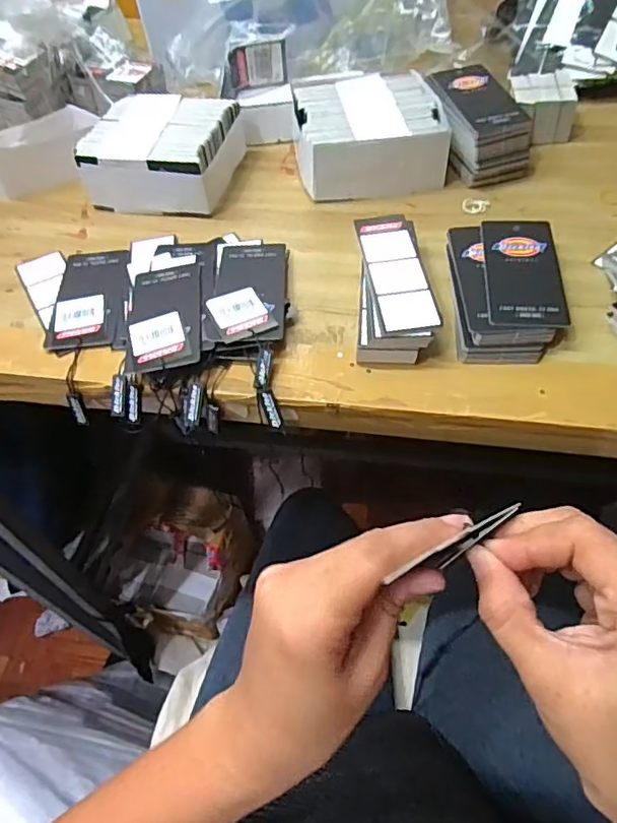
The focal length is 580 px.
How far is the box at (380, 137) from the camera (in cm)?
50.4
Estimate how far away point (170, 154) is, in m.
0.485
